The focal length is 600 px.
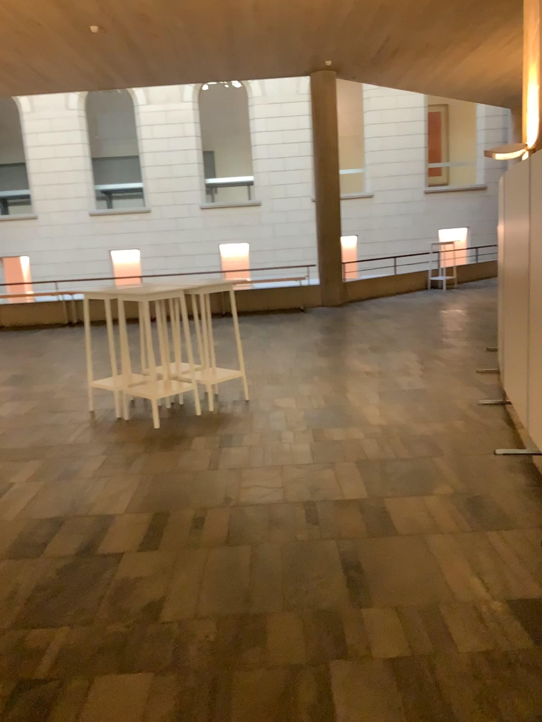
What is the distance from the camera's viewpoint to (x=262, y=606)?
254 centimetres

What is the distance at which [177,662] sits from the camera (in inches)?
88.0

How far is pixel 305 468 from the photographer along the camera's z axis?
13.2 ft

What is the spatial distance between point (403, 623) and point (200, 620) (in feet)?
2.68

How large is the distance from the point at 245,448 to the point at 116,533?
1390 mm

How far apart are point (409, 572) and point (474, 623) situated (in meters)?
0.41

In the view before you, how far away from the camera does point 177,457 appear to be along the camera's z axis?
4359 millimetres

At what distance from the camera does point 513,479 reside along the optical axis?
361 centimetres

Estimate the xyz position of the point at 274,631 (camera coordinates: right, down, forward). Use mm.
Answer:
(16, 1100, 2377)

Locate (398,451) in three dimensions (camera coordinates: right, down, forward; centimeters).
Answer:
(90, 69, 421)

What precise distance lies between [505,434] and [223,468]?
6.69 ft

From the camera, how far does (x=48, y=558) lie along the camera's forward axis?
3043 millimetres

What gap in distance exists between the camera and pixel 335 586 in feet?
8.69

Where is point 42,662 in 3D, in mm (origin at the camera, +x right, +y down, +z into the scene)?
(-861, 1173, 2281)

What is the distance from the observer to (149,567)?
2.90 meters

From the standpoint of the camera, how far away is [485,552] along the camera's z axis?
2846mm

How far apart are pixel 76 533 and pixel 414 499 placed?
1902 millimetres
